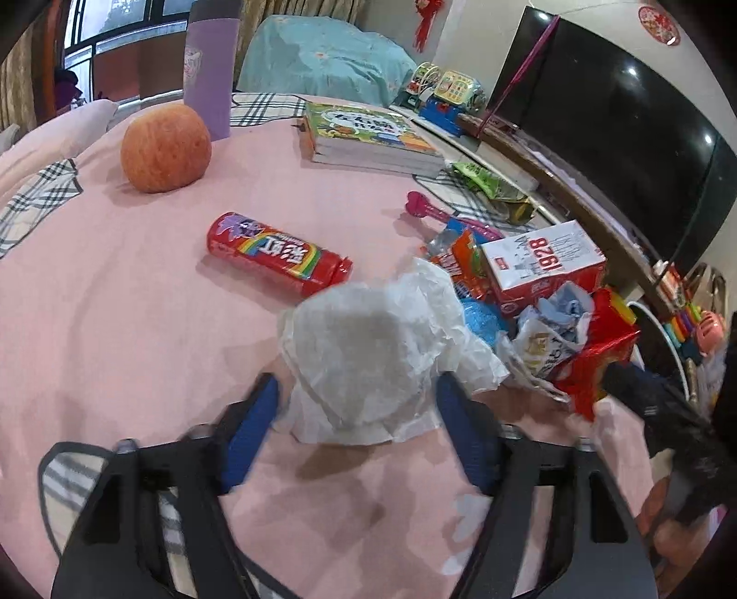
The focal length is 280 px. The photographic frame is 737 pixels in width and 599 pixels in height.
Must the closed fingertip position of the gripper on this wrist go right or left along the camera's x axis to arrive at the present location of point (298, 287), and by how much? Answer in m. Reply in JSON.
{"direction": "left", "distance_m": 0.031}

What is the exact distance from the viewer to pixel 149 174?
18.1 centimetres

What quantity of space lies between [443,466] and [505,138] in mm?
1348

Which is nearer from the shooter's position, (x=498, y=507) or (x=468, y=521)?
(x=498, y=507)

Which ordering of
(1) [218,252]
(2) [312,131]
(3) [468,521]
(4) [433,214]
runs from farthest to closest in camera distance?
(2) [312,131], (4) [433,214], (1) [218,252], (3) [468,521]

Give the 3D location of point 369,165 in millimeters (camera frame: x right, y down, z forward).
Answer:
(17, -153, 290)

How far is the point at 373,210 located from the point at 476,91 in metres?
1.411

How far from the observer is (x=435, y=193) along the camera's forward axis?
290mm

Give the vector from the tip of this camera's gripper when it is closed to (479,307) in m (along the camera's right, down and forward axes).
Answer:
(0.078, -0.032, 0.034)

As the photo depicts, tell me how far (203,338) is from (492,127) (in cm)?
143.9

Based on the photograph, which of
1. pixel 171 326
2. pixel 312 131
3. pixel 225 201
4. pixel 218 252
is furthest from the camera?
pixel 312 131

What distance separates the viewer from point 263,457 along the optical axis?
0.355 feet

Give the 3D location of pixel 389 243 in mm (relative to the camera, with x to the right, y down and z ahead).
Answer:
(27, -47, 218)

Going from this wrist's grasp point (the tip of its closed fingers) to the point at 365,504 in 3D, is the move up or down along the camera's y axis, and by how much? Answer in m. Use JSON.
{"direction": "down", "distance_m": 0.055}

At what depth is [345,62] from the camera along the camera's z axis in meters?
1.139

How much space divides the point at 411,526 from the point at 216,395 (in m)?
0.112

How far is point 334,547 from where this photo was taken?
8.9cm

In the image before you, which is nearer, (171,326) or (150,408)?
(150,408)

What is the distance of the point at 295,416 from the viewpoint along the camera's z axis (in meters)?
0.117

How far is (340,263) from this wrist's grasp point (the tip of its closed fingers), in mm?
64

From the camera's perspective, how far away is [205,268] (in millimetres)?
162

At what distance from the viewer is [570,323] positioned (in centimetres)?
12.3

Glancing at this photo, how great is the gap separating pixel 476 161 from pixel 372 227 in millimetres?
1144

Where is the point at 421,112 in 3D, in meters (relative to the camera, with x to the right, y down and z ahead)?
(0.365, -1.040, 1.268)

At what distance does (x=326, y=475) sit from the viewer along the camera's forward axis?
11.0 cm

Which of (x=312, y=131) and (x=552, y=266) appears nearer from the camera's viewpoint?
(x=552, y=266)

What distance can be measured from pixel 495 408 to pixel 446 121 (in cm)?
146.8
